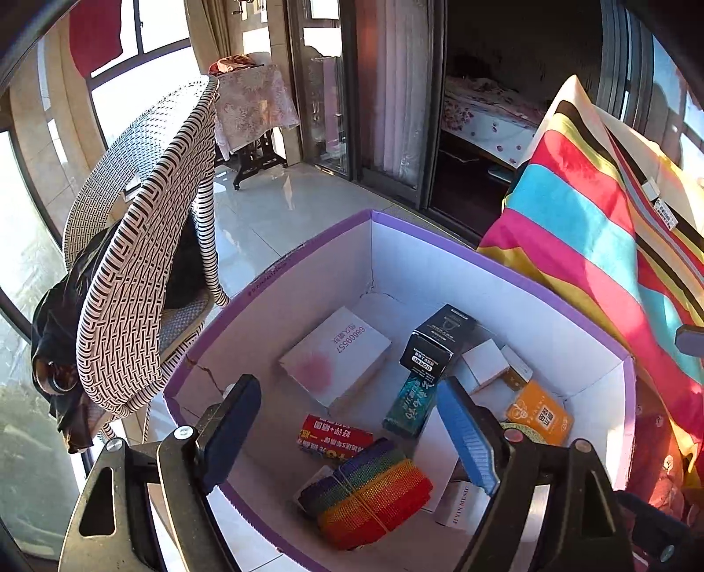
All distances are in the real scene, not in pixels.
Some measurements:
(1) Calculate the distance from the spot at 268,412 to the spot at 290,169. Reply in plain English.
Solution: The vector from the spot at 268,412 to the spot at 290,169 has a length of 1.709 m.
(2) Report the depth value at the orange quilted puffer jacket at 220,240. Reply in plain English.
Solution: No orange quilted puffer jacket in view, so I can't say.
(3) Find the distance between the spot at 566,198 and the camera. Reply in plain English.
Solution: Seen from the camera, the spot at 566,198 lies at a depth of 0.162 m.
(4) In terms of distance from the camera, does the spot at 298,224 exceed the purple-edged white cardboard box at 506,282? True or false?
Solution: true
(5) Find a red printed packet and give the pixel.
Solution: 337,438
